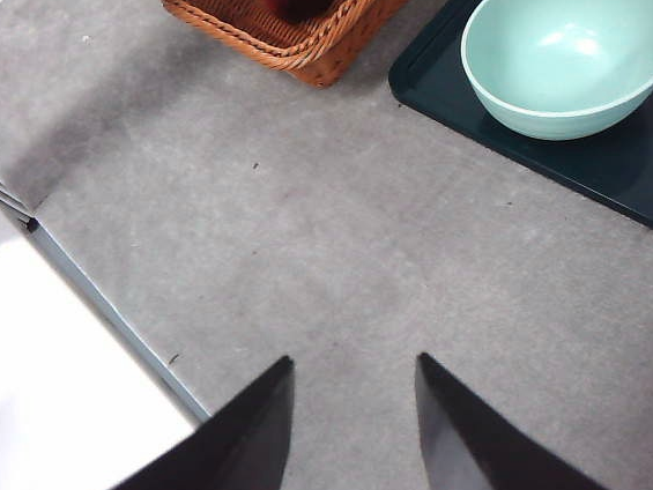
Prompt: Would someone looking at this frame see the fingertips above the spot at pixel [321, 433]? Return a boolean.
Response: True.

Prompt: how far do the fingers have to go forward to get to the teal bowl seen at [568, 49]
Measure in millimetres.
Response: 279 mm.

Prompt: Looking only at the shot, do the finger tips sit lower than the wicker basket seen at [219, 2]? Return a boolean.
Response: True.

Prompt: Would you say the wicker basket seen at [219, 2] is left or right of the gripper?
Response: Left.

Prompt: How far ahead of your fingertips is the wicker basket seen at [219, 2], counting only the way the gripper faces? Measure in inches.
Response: 16.4 in.

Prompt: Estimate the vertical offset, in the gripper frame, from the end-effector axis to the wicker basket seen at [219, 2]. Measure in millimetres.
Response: Up 106 mm.

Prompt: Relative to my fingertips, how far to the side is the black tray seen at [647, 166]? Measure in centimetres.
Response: Right 17.7 cm.

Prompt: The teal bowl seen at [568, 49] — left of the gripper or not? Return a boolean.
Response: False

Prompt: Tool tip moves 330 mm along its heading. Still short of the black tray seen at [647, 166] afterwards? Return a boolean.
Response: False

